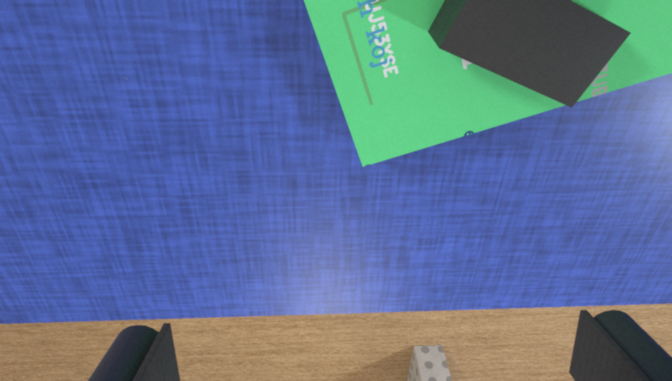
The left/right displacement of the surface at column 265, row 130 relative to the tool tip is 0.046 m left.
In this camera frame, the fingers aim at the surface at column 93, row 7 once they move up.
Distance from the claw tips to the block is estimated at 0.143 m.
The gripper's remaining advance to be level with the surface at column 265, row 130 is 0.158 m.
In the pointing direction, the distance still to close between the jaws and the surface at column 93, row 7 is 0.137 m.
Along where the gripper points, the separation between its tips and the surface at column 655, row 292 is 0.210 m.
